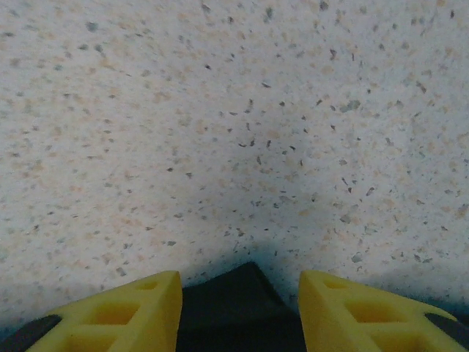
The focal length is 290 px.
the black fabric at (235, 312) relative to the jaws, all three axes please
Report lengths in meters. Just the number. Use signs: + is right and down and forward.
(-0.001, 0.028, 0.013)
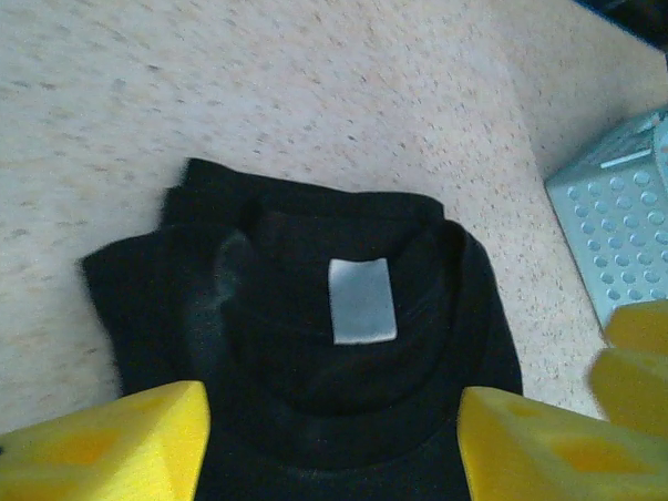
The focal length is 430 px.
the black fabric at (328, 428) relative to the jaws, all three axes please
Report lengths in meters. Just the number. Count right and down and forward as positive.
(-0.002, 0.071, 0.055)
